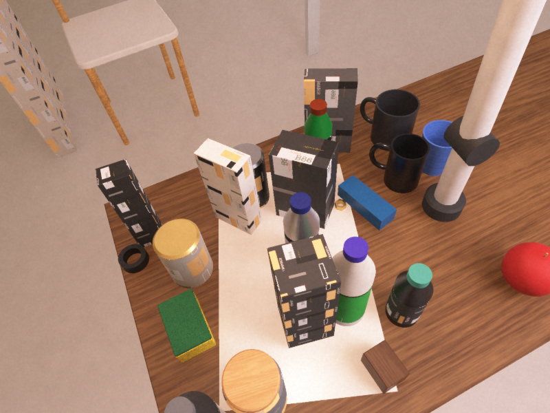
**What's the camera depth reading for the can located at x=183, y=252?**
0.589 metres

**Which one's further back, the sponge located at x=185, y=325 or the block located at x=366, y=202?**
the block

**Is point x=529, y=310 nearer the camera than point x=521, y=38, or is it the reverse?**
point x=521, y=38

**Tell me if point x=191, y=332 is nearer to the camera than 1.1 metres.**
yes

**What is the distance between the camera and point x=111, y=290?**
1.488 metres

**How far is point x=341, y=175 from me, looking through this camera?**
0.795 metres

